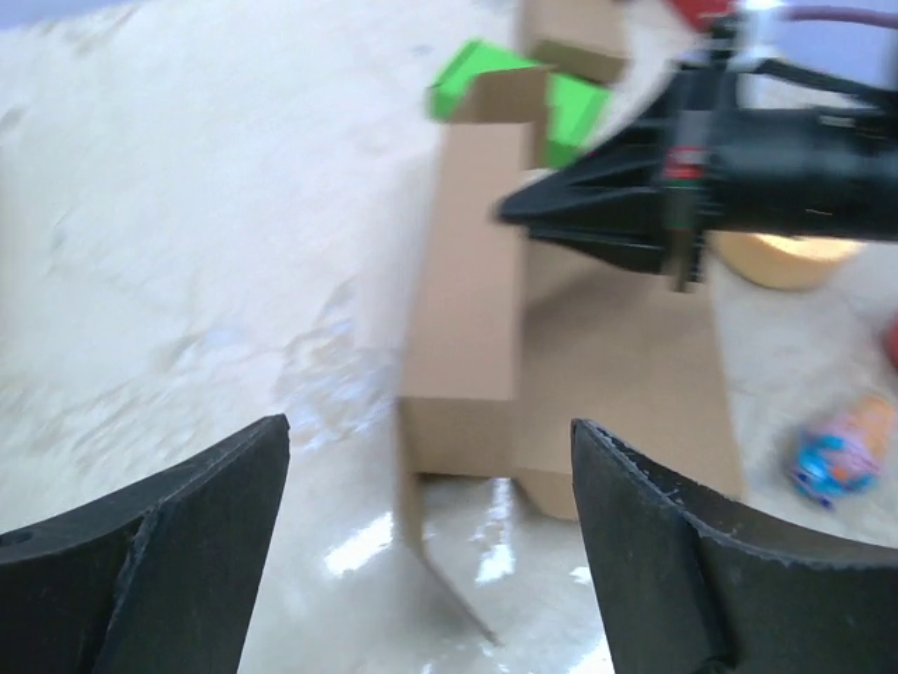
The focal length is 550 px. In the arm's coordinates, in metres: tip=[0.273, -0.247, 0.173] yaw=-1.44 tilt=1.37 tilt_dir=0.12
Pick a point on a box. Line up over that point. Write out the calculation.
Box: pixel (578, 35)
Spot straight below the gripper: (409, 537)
Offset right in the picture ≈ 0.126 m
Offset up in the picture ≈ 0.411 m
Picture right, in the arm's axes = (cos(yaw), sin(yaw)) = (cos(-1.44), sin(-1.44)) = (0.130, -0.991)
Picture up, in the arm's axes = (-sin(yaw), cos(yaw)) = (0.991, 0.130)
Move = offset right × picture right + offset up × picture up = 0.126 × (0.130, -0.991) + 0.411 × (0.991, 0.130) = (0.424, -0.071) m
New position = tip + move = (0.273, -0.247) + (0.424, -0.071) = (0.697, -0.318) m
Length of the move = √(0.424² + (-0.071)²) = 0.430 m
Already lined up (within 0.02 m)? 0.430 ≥ 0.02, so no
